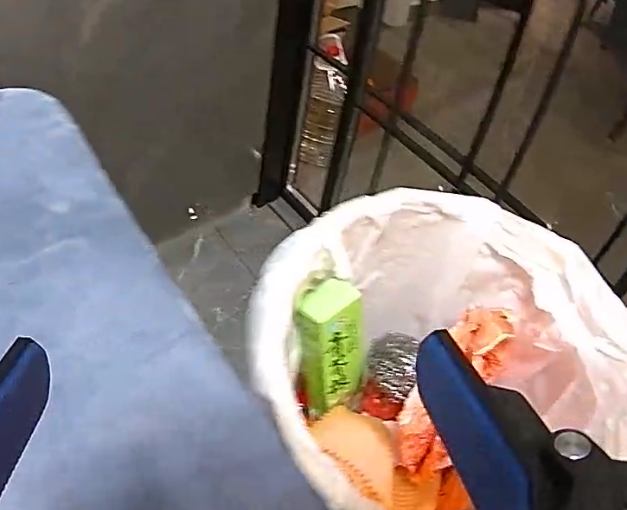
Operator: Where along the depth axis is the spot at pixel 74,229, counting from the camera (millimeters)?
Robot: approximately 300 mm
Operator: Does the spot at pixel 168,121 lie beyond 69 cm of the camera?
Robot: yes
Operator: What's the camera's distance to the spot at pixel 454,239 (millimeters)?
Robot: approximately 399 mm
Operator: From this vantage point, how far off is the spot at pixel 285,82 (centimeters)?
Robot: approximately 104.3 cm
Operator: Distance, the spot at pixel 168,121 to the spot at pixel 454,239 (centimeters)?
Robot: approximately 66.5 cm
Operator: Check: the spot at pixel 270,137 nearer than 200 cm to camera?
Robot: yes
